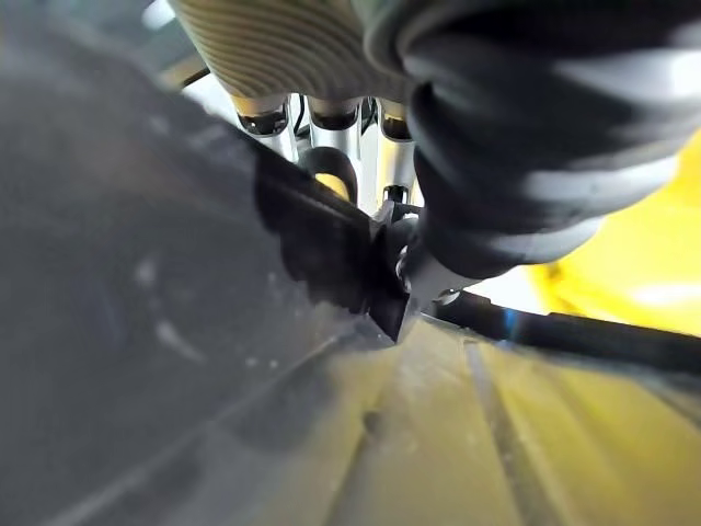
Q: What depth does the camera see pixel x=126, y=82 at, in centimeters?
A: approximately 6.6 centimeters
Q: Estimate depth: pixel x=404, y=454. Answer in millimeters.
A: approximately 94 millimeters
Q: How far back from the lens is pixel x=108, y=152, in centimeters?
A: approximately 6.4 centimeters
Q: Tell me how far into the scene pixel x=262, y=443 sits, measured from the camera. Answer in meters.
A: approximately 0.085 meters
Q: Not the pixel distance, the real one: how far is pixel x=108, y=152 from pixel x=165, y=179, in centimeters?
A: approximately 1.1 centimeters
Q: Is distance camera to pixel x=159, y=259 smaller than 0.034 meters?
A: no
